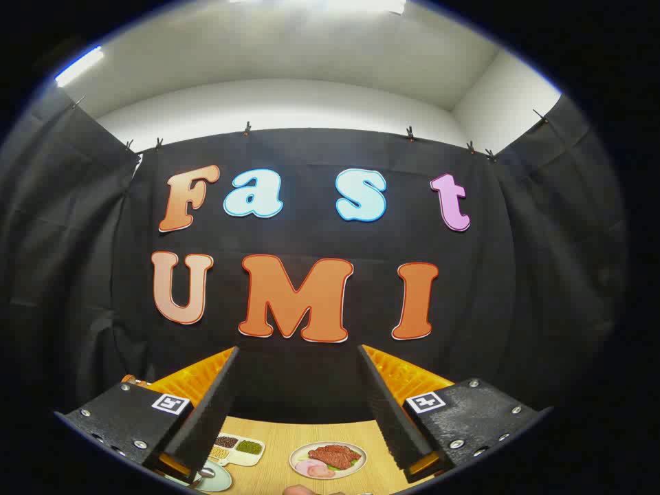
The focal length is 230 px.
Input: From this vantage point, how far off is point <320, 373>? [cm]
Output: 66
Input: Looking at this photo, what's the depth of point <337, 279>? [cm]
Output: 71
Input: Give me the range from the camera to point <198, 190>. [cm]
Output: 73
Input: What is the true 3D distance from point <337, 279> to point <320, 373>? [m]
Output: 0.39
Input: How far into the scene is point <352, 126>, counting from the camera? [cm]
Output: 96
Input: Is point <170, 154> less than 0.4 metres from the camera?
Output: no
